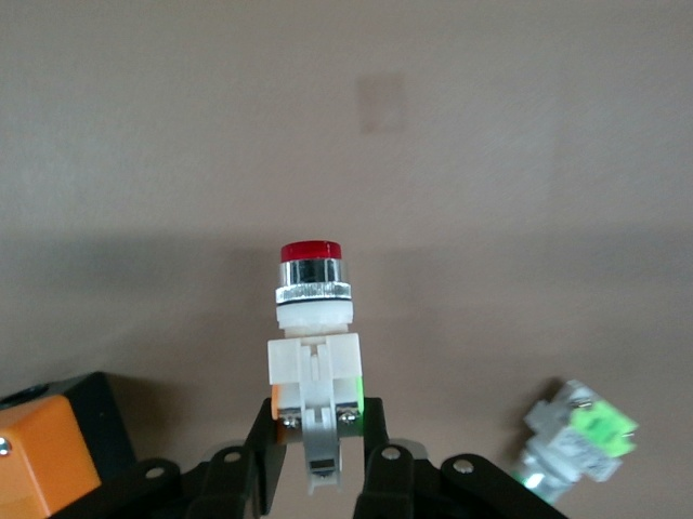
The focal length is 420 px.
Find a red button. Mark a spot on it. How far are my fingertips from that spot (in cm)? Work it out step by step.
Where the fingertips would meet: at (323, 422), depth ~ 16.4 cm
Red button: at (316, 249), depth ~ 14.8 cm
Forward = object depth - fingertip depth = 14.8 - 16.4 = -1.6 cm
Right of the fingertips ~ -0.1 cm
Down from the fingertips ~ -6.8 cm
Total distance = sqrt(forward**2 + right**2 + down**2) = sqrt((-1.6)**2 + (-0.1)**2 + (-6.8)**2) = 7.0 cm
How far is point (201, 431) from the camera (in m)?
0.237
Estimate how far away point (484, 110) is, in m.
0.217
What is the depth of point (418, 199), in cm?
22.3
